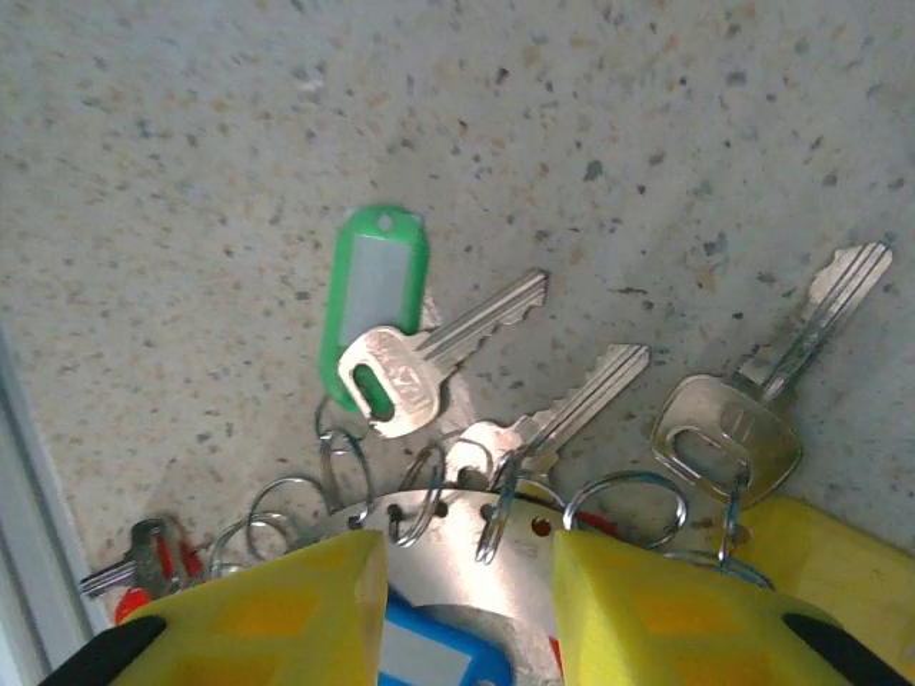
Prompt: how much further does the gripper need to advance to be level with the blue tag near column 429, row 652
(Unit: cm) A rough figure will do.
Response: 2 cm

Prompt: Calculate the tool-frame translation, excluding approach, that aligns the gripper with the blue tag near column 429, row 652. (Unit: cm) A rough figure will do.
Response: 1 cm left, 5 cm down

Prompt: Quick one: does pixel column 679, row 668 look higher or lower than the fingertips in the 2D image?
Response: lower

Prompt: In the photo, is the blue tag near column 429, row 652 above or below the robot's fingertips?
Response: below

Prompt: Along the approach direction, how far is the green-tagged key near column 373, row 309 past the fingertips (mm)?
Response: 53 mm

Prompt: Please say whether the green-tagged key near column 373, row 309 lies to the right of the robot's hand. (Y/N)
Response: N

